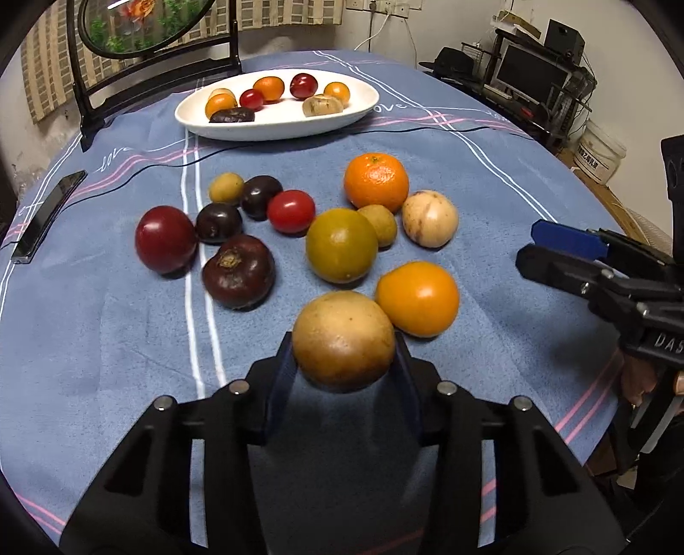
If the picture were mirrored top-to-bottom, would the round tan-brown fruit at <343, 340> then sit nearer the top edge than the mandarin at <376, 182>?
Yes.

If the image is read out row by row starting from the top, is the round tan-brown fruit at <343, 340> reached after the green-yellow fruit at <342, 246>?
Yes.

